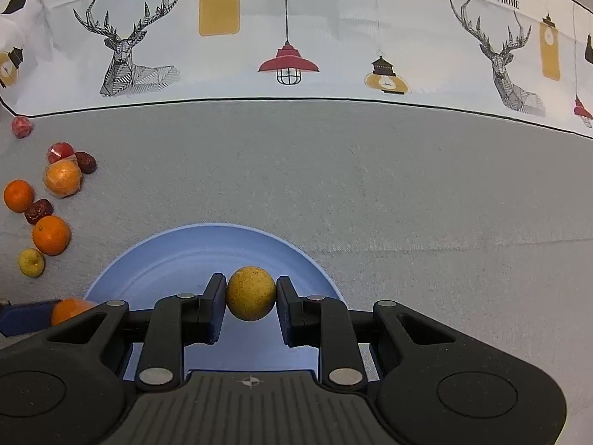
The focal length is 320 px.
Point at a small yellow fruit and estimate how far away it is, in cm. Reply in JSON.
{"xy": [250, 292], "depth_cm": 13.2}
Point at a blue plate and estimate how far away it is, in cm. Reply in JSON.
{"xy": [179, 260], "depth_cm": 25.1}
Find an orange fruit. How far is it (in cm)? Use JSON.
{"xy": [50, 232], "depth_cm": 25.4}
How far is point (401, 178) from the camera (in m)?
0.300
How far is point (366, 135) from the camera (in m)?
0.339
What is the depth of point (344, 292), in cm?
23.6
